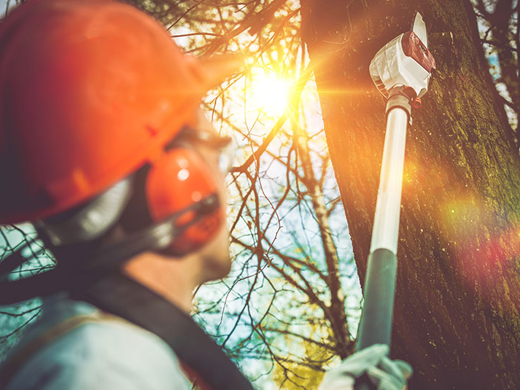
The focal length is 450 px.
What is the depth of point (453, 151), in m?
1.333
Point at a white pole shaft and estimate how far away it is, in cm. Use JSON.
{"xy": [390, 183], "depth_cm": 117.9}
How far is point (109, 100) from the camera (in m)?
0.847
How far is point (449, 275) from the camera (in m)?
1.285
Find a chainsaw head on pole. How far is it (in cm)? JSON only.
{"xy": [404, 61], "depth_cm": 128.8}
